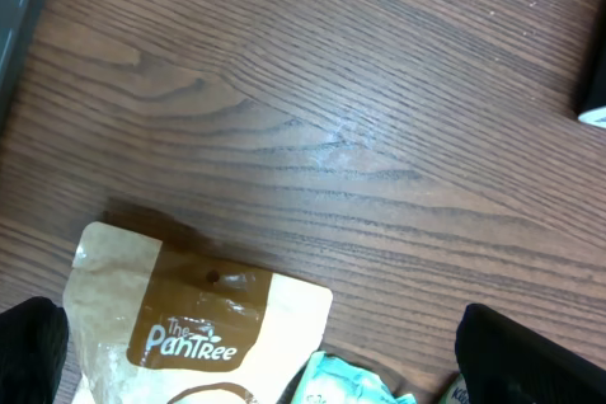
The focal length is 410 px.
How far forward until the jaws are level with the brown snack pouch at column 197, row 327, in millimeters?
Close to 97 millimeters.

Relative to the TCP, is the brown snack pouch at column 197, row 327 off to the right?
No

